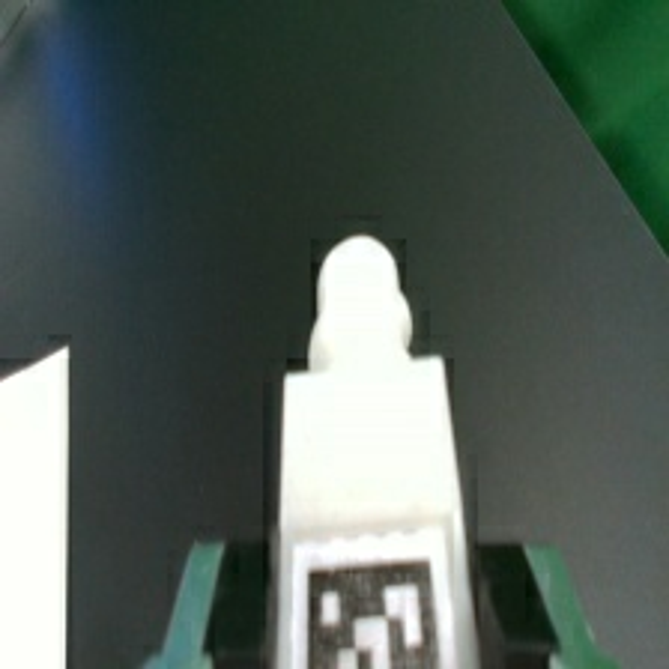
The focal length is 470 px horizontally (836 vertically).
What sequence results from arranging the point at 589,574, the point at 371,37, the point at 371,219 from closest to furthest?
the point at 589,574, the point at 371,219, the point at 371,37

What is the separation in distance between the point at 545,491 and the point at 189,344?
145 millimetres

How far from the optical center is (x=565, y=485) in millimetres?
170

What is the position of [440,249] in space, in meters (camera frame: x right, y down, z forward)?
(0.047, -0.021, 0.218)

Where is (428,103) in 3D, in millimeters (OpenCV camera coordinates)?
(49, -70, 261)

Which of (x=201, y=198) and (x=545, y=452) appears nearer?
(x=545, y=452)

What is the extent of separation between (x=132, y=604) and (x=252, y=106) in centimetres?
16.5

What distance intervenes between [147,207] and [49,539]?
102 mm

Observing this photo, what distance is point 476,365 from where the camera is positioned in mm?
192

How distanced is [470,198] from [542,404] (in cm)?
7.1

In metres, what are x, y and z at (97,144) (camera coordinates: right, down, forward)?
(-0.134, -0.057, 0.262)

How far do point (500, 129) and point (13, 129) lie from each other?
0.900 ft

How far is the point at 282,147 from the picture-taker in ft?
0.83

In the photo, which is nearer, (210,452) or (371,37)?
(210,452)

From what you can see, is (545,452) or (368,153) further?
(368,153)

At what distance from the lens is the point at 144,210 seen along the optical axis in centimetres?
23.9

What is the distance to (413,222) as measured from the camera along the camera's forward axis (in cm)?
22.5

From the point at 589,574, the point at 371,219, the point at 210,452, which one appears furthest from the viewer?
the point at 371,219

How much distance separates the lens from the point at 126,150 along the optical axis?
25.8 centimetres

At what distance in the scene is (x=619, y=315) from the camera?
7.80 inches

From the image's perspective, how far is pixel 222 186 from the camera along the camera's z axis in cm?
24.2

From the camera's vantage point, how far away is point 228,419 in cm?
18.8

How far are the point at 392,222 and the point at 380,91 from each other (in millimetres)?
63
